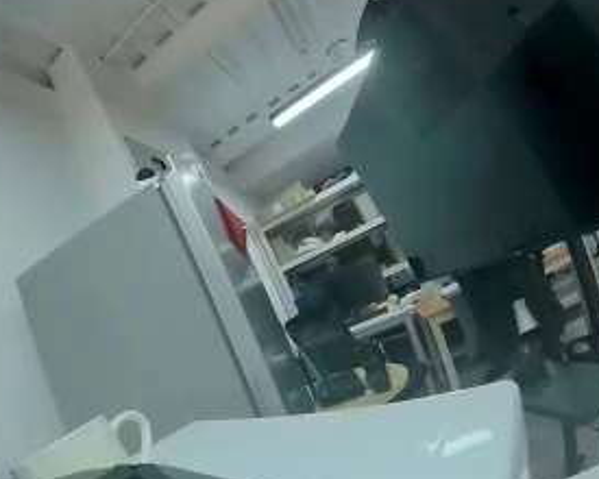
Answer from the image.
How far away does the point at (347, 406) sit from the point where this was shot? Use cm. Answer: 118.8 cm
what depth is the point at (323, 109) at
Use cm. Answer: 363.5 cm
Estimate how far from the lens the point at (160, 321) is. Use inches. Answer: 24.4 in
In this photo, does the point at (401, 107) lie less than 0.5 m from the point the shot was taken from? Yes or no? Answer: no
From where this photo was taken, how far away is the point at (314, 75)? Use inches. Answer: 133.4 in
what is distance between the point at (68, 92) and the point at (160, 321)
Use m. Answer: 1.582 m
